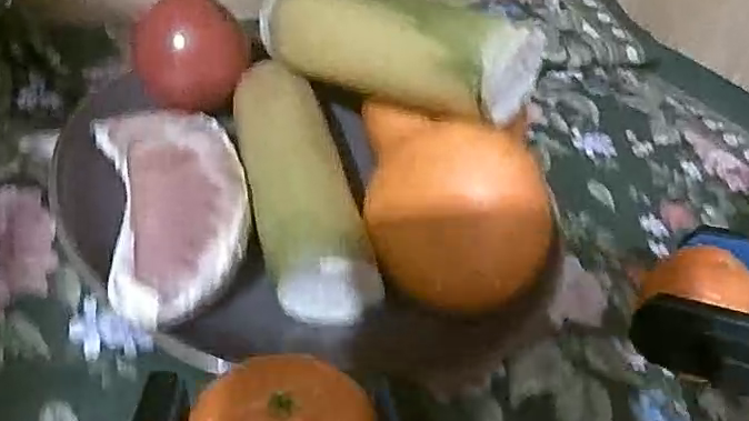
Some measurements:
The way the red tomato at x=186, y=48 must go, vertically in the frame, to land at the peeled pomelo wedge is down.
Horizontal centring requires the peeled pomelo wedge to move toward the right.
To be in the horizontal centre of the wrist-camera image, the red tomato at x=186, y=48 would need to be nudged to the right.
